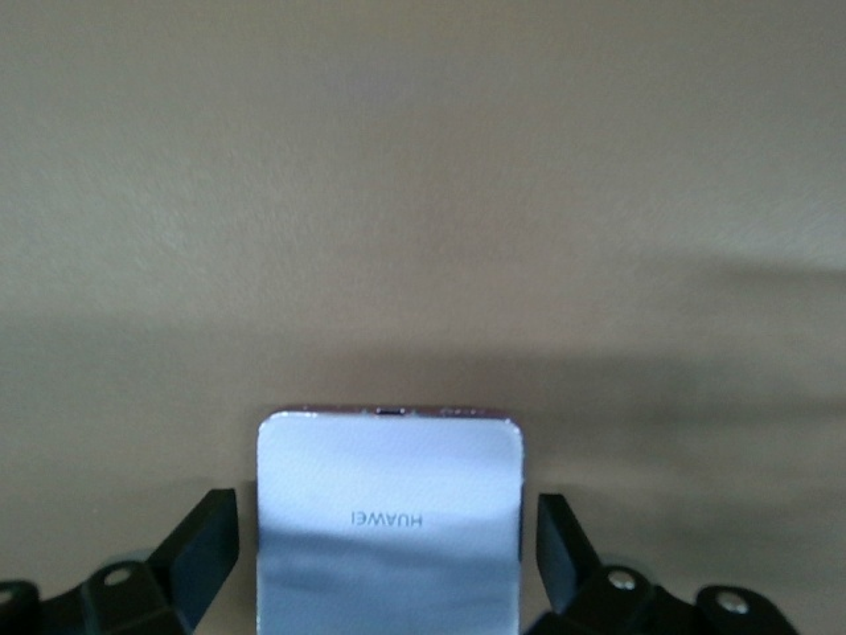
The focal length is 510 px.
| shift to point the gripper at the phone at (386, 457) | 0 millimeters to the left and 25 millimeters up |
